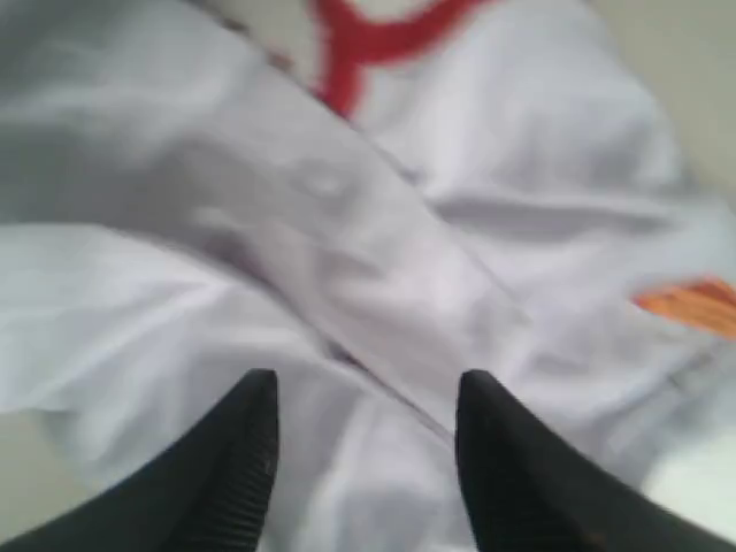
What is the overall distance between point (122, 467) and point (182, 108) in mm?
126

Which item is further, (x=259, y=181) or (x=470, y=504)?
(x=259, y=181)

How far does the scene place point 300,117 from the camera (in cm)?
17.2

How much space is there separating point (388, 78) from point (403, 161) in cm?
2.5

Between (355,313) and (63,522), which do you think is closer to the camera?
(63,522)

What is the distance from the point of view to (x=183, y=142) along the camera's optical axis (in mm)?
172

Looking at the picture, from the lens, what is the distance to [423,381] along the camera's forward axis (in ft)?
0.654

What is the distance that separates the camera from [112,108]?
0.167m

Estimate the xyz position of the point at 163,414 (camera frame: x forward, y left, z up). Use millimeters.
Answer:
(196, 70, -55)

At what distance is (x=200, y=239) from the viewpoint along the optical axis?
0.602 ft

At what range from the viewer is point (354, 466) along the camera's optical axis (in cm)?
20.2

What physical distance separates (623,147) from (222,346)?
14.5 centimetres

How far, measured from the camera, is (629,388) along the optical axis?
21.0 centimetres

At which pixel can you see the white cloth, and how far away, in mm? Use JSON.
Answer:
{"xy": [378, 265], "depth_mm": 189}

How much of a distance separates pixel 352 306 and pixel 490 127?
0.242 feet

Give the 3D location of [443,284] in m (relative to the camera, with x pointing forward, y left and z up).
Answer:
(0.193, -0.026, -0.010)

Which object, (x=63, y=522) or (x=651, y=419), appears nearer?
(x=63, y=522)

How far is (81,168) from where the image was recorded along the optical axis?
17.3cm
